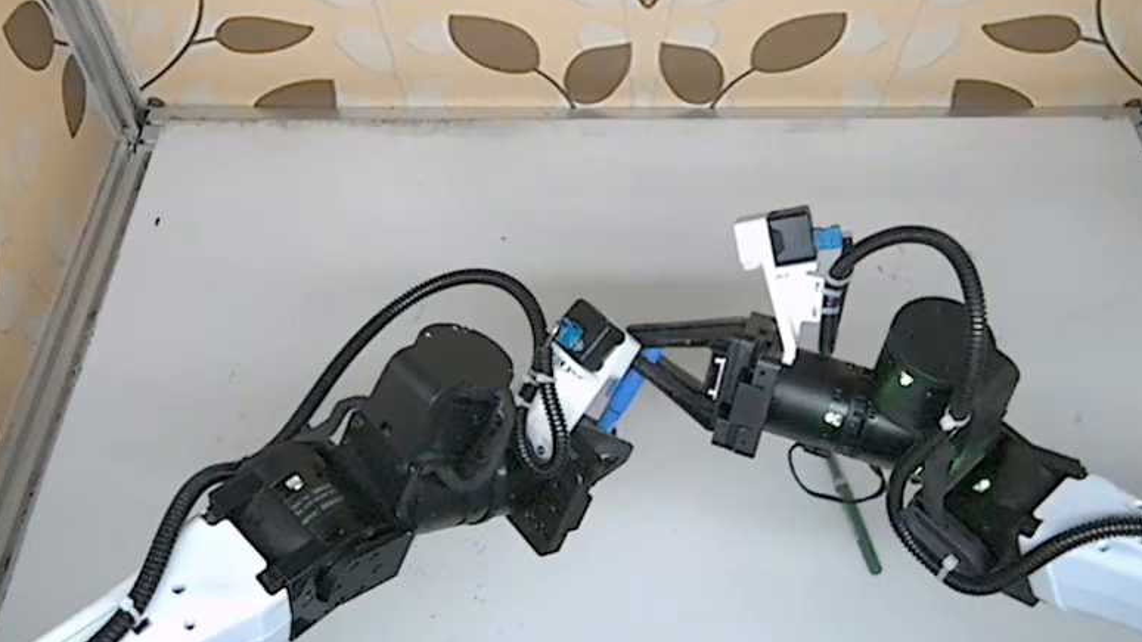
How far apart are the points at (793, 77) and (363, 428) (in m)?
0.787
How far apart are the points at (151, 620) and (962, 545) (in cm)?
42.2
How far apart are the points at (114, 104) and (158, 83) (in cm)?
5.3
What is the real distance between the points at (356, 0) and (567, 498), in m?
0.682
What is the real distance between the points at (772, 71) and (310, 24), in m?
0.510
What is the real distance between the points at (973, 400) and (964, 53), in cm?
72.1
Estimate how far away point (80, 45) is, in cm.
116.7
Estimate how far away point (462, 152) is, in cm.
122.4
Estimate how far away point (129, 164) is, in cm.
123.9
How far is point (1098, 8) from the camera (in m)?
1.151
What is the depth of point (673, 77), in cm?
122.2
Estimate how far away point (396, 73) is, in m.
1.223
